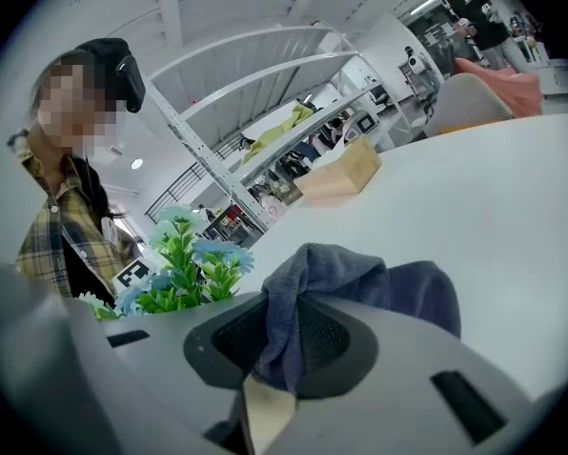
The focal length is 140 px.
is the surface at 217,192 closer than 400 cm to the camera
No
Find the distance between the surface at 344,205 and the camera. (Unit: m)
0.284 m
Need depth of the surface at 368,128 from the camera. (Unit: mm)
1199 mm
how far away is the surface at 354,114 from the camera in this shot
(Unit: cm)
119.1 cm
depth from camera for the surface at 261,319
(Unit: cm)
8.8 cm
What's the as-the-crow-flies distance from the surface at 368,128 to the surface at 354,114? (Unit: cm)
20.9 cm
